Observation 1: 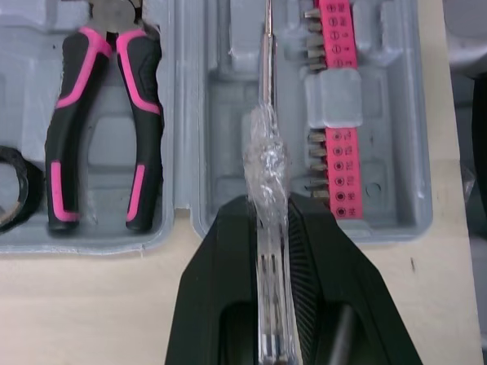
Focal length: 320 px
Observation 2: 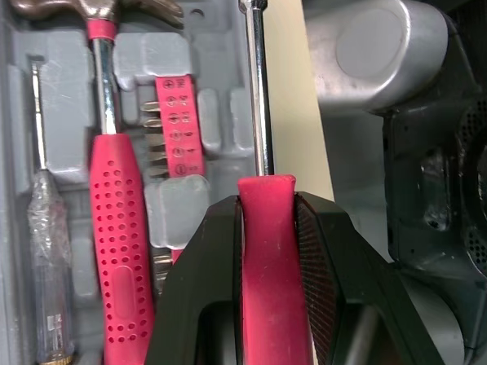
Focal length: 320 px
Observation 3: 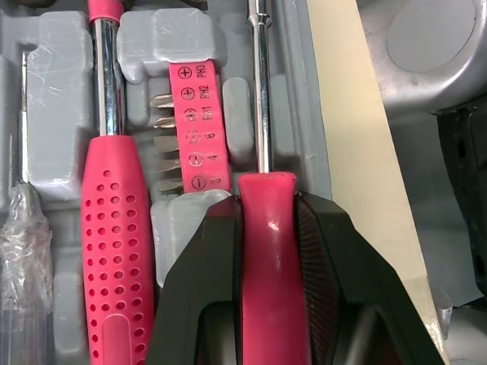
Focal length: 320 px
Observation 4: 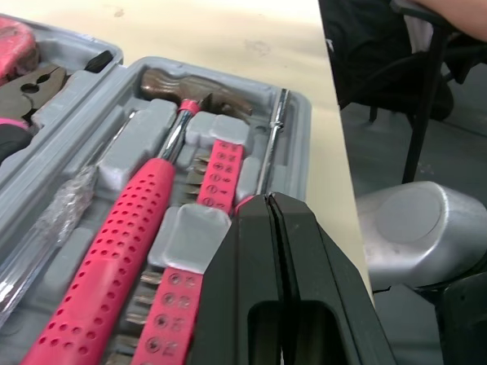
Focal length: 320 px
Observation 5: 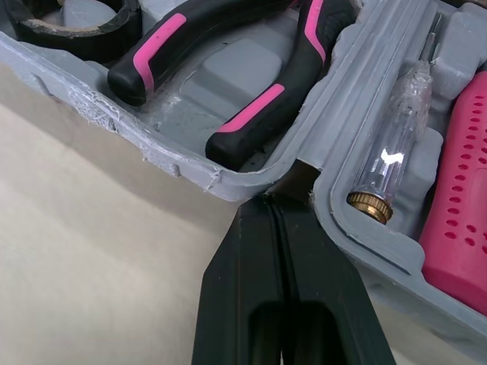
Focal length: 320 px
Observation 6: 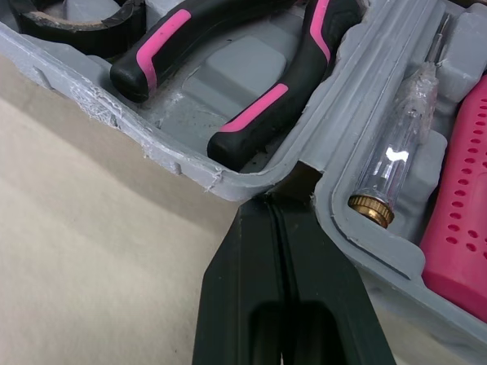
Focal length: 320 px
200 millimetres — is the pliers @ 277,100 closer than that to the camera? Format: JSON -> {"estimate": true}
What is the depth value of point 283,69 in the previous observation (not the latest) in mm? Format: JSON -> {"estimate_mm": 119}
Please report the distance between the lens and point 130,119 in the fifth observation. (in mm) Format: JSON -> {"estimate_mm": 89}
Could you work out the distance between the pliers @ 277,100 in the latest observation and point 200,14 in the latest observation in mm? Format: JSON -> {"estimate_mm": 41}
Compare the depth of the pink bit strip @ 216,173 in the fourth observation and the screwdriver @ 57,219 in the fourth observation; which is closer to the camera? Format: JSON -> {"estimate": "screwdriver"}
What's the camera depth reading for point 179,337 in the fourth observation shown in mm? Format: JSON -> {"estimate_mm": 107}
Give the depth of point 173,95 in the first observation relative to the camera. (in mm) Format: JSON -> {"estimate_mm": 161}
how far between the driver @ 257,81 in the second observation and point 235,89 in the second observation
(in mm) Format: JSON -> {"estimate_mm": 52}
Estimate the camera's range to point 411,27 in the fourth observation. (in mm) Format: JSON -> {"estimate_mm": 756}
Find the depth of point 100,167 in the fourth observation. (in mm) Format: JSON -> {"estimate_mm": 151}
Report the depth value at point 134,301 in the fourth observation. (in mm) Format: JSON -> {"estimate_mm": 119}
